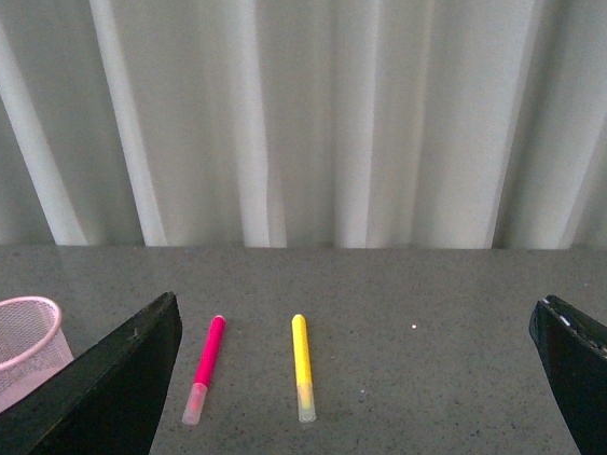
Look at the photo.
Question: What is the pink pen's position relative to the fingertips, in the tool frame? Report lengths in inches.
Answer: left: 4.7, down: 11.5, forward: 9.1

